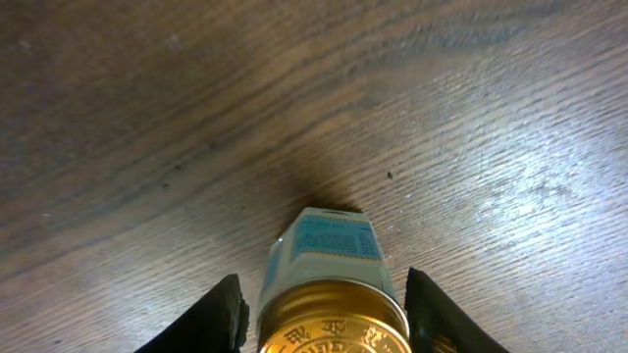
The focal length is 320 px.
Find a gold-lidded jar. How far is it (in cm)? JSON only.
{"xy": [332, 315], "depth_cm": 6.6}
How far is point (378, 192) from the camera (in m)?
0.114
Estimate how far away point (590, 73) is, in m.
0.098
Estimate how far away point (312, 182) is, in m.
0.114
